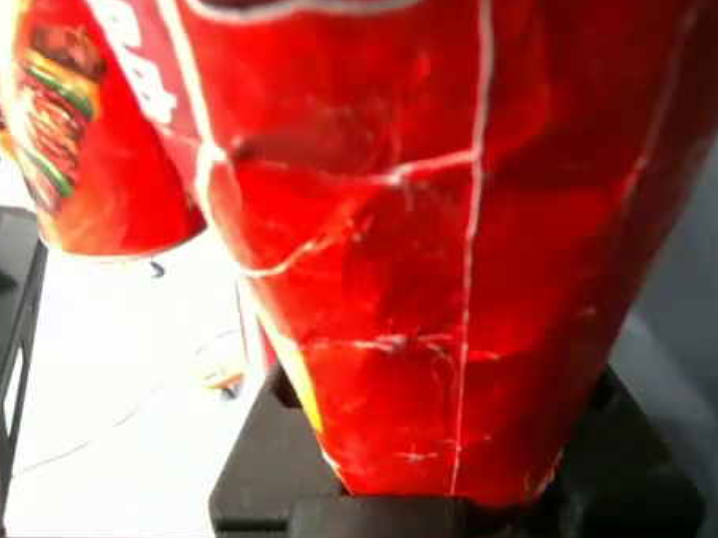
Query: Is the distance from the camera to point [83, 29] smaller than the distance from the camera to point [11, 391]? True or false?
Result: True.
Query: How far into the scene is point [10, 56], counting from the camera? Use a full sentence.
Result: The scene depth at point [10, 56] is 15.7 centimeters.
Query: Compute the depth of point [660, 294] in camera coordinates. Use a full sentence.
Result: The picture puts point [660, 294] at a depth of 22.7 centimeters.
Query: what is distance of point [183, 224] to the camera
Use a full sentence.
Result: Along the camera's viewing axis, point [183, 224] is 20.3 centimeters out.
